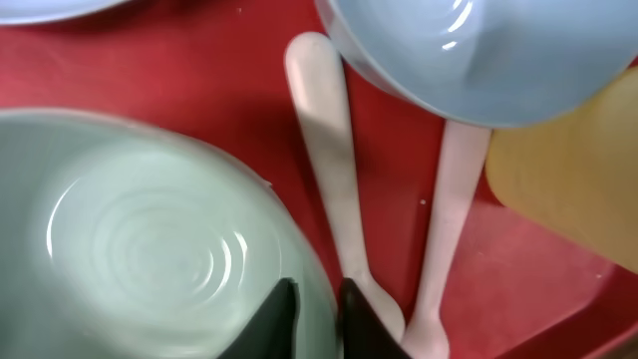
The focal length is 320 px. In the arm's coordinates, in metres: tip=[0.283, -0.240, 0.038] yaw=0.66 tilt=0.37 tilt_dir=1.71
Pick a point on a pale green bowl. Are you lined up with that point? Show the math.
Pale green bowl: pixel (140, 239)
Going straight down, the gripper lands at: (301, 254)
Error right in the picture ≈ -0.059 m
Error up in the picture ≈ 0.009 m
Picture right, in the arm's axes = (cos(yaw), sin(yaw)) = (cos(0.66), sin(0.66)) = (0.790, 0.613)
Picture up, in the arm's axes = (-sin(yaw), cos(yaw)) = (-0.613, 0.790)
Move = error right × picture right + error up × picture up = -0.059 × (0.790, 0.613) + 0.009 × (-0.613, 0.790) = (-0.052, -0.029) m
New position = tip + move = (0.283, -0.240) + (-0.052, -0.029) = (0.231, -0.269) m
Distance to move = √((-0.052)² + (-0.029)²) = 0.060 m
Lined up (within 0.02 m)? 0.060 ≥ 0.02, so no
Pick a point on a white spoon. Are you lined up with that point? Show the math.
White spoon: pixel (324, 150)
Going straight down, the gripper lands at: (301, 254)
Error right in the picture ≈ 0.010 m
Error up in the picture ≈ 0.041 m
Picture right, in the arm's axes = (cos(yaw), sin(yaw)) = (cos(0.66), sin(0.66)) = (0.790, 0.613)
Picture up, in the arm's axes = (-sin(yaw), cos(yaw)) = (-0.613, 0.790)
Move = error right × picture right + error up × picture up = 0.010 × (0.790, 0.613) + 0.041 × (-0.613, 0.790) = (-0.017, 0.039) m
New position = tip + move = (0.283, -0.240) + (-0.017, 0.039) = (0.266, -0.201) m
Distance to move = √((-0.017)² + 0.039²) = 0.043 m
Lined up (within 0.02 m)? 0.043 ≥ 0.02, so no
